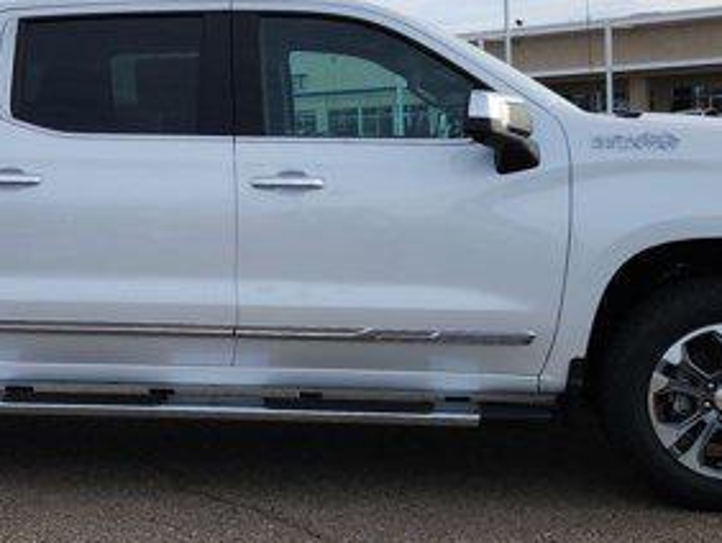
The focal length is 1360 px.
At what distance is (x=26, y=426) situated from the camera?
21.7ft

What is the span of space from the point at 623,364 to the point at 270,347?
1.33m

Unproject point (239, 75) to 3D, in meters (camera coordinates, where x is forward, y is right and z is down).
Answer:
(5.35, -0.48, -0.78)

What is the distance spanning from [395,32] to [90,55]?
1.23m

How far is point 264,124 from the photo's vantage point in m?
5.29

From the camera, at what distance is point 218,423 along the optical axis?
6.69 m

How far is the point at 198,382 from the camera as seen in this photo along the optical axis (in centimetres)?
526

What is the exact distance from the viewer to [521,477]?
5792 mm

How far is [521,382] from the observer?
528cm

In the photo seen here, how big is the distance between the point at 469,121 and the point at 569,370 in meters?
1.06

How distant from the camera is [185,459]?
19.6 feet

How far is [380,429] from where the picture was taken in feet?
21.9

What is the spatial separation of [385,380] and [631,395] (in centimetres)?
91

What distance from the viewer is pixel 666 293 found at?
5.26 metres

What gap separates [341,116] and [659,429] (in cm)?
168

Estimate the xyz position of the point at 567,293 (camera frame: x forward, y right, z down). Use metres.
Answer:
(5.17, 0.76, 0.08)

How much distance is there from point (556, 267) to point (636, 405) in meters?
0.59

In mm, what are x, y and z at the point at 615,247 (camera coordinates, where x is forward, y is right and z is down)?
(5153, 939, -92)
